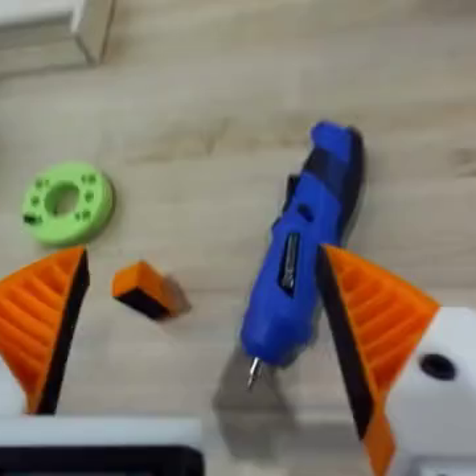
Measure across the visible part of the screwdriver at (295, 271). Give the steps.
Physical size ≈ 19.6 cm
Opposite edges: (265, 363), (344, 128)
Apparent size = √((344 − 265)² + (363 − 128)²) = 248 px
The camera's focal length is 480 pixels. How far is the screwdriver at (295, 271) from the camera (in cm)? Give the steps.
Distance from the camera = focal length × physical size ÷ apparent size = 480 × 19.6 ÷ 248 = 37.9 cm
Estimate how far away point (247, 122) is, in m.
0.460
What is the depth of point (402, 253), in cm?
37.2
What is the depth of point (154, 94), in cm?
50.8
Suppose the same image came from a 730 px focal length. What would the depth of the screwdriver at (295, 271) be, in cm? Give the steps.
Distance from the camera = focal length × physical size ÷ apparent size = 730 × 19.6 ÷ 248 = 57.7 cm
